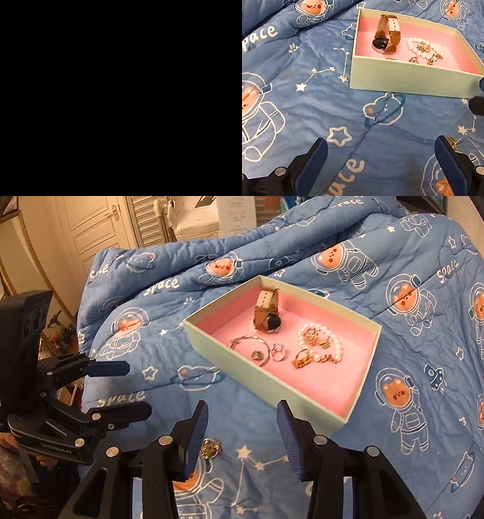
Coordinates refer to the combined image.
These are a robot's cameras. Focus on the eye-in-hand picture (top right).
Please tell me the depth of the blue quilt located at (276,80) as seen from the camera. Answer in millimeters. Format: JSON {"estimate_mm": 173}
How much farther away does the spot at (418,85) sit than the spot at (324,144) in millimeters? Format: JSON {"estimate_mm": 78}
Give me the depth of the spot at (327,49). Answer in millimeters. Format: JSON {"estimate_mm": 230}
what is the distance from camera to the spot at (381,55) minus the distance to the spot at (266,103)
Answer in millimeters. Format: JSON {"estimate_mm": 96}
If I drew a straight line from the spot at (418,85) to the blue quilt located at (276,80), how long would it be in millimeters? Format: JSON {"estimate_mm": 172}
